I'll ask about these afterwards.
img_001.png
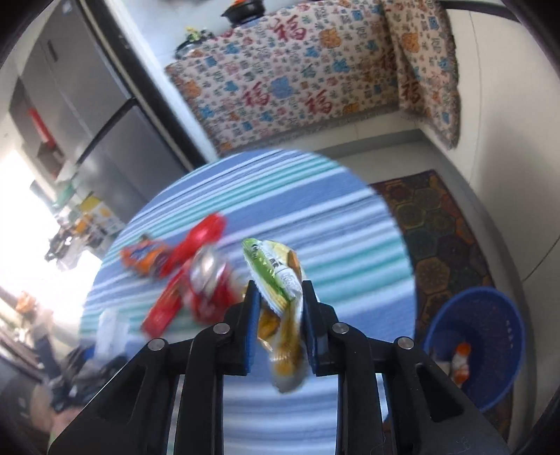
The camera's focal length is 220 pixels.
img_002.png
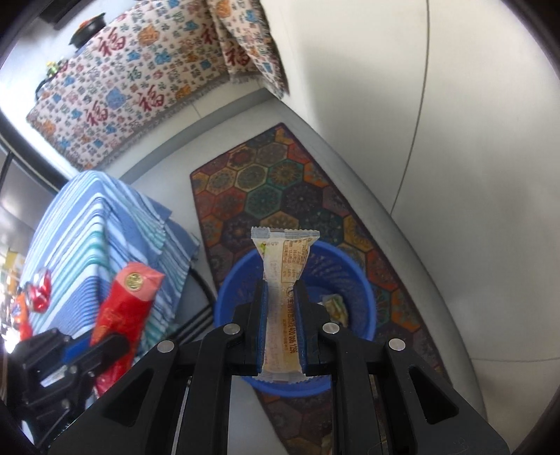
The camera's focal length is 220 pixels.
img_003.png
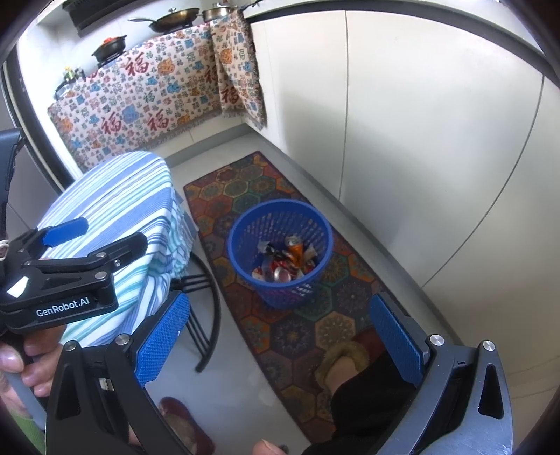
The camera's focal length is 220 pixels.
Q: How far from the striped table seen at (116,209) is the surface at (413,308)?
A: 0.841 meters
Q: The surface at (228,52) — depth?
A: 0.706 meters
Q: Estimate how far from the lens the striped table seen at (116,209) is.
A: 0.338 meters
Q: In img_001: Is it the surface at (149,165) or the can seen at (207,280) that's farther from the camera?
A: the surface at (149,165)
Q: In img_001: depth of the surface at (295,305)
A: 0.097 meters
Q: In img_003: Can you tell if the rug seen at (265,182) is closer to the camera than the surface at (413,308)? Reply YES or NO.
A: NO
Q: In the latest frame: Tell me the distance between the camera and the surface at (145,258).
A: 0.281 meters
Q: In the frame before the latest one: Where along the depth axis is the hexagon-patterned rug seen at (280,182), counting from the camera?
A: 0.715 meters
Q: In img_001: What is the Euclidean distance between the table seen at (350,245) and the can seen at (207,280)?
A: 0.150 meters
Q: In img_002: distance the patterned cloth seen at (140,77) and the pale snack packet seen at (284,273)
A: 0.963 meters
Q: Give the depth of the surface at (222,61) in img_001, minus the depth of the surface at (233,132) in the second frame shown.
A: -0.270 meters
